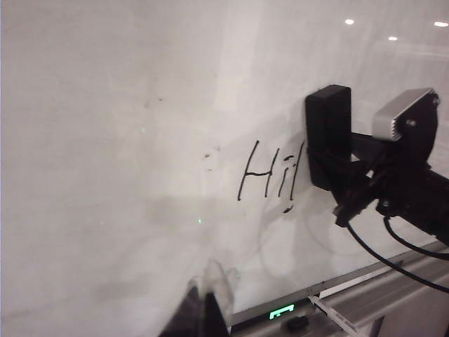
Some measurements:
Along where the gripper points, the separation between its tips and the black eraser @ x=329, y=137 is 26.8cm.
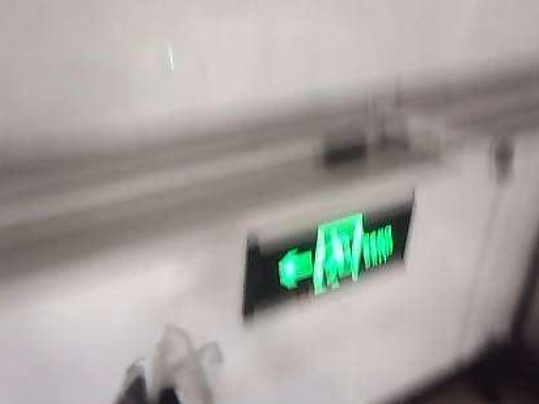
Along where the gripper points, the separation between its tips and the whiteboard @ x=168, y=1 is 29.2cm.
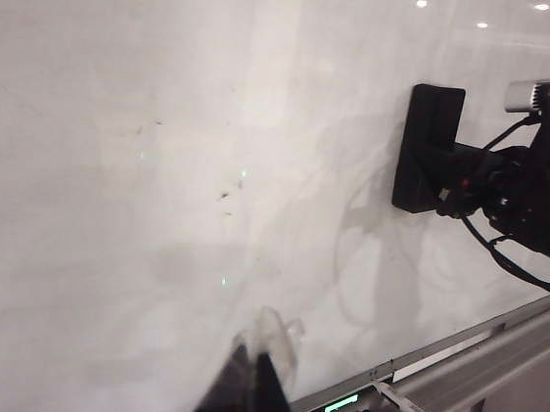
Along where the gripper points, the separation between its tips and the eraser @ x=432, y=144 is 30.4cm.
